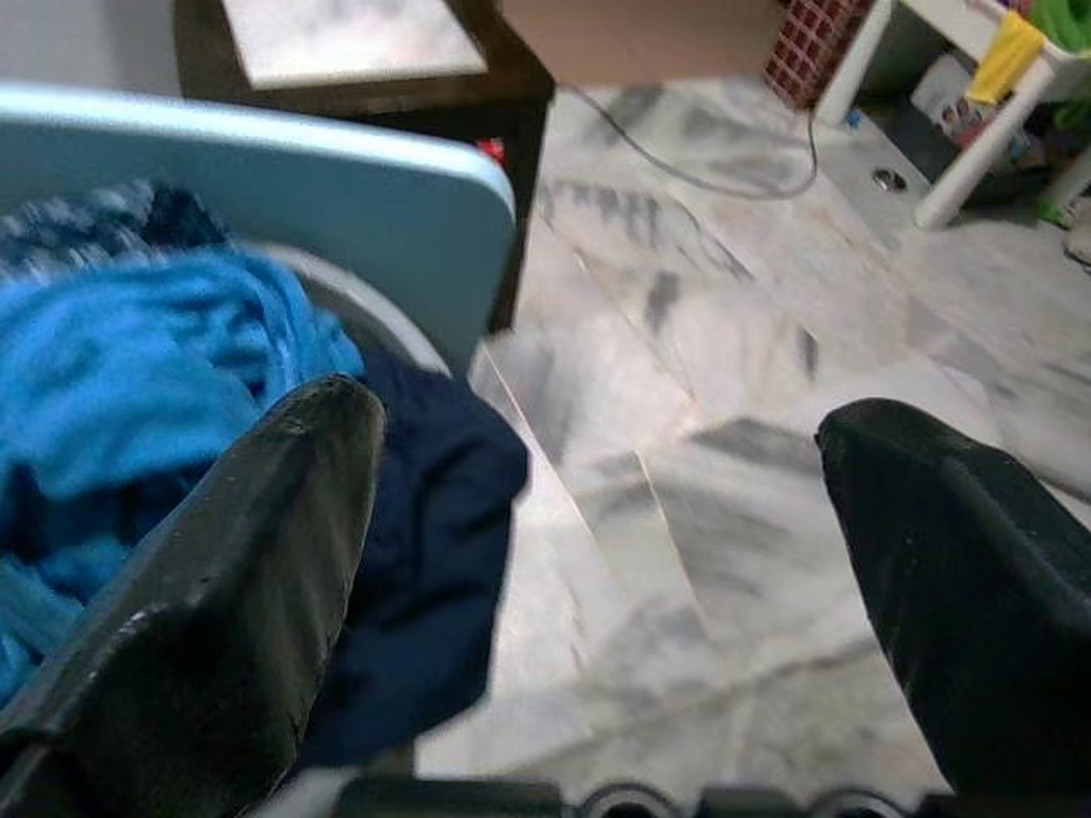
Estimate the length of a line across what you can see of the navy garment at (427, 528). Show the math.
True size: about 16.1 cm
Endpoints: (392, 748), (451, 381)
Apparent size = sqrt((451 - 392)^2 + (748 - 381)^2) = 372 px
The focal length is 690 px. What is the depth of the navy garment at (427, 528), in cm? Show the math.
Depth = focal length * true size / apparent size = 690 * 16.1 / 372 = 29.9 cm
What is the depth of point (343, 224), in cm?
40.4
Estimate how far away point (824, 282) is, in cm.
137.7
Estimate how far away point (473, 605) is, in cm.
28.6
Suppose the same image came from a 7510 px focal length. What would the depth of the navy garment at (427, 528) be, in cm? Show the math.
Depth = focal length * true size / apparent size = 7510 * 16.1 / 372 = 325.0 cm
